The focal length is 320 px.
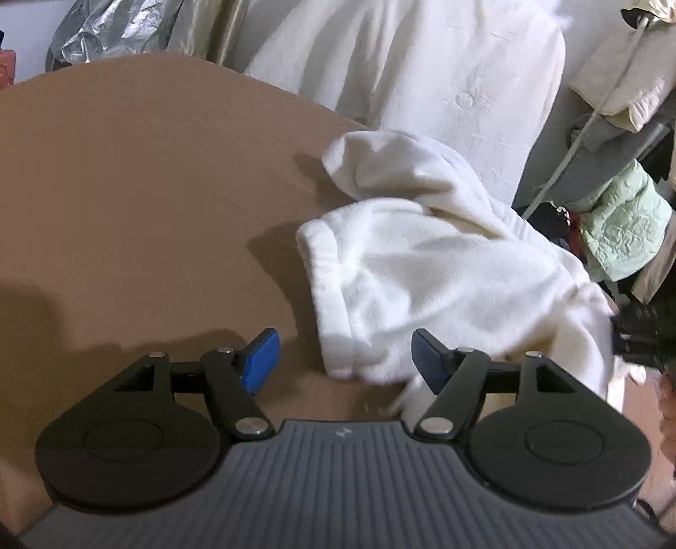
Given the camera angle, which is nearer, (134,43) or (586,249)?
(134,43)

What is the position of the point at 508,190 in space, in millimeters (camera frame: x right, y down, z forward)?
(450, -234, 771)

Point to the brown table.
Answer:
(148, 190)

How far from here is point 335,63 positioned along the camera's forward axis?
676mm

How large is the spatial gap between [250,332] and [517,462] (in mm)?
162

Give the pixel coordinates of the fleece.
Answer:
(423, 270)

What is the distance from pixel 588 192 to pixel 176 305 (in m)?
1.16

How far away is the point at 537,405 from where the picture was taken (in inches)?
2.50

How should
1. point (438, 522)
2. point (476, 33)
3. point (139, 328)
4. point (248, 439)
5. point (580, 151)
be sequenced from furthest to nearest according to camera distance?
point (580, 151), point (476, 33), point (139, 328), point (248, 439), point (438, 522)

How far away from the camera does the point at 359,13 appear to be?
60.7 cm

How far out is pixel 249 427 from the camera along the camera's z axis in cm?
6.3

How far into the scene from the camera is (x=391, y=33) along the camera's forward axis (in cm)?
59.2

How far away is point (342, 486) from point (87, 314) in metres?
0.18

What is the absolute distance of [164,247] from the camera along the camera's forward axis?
0.20 metres

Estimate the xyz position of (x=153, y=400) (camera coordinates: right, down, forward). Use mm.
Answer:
(-49, 32, 66)

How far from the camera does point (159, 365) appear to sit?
3.32 inches

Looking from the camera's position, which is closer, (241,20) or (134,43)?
(134,43)

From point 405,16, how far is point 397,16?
0.74 inches

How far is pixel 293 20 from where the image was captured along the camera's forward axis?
2.151 ft
